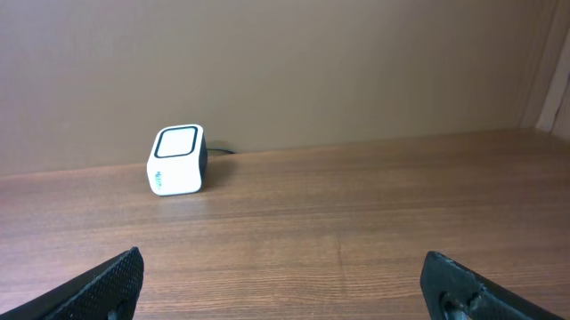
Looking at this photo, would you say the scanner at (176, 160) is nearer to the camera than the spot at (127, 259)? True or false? false
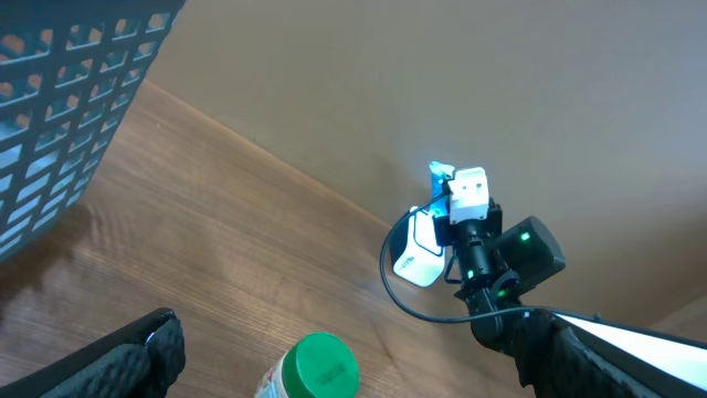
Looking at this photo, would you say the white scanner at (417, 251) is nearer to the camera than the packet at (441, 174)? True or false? false
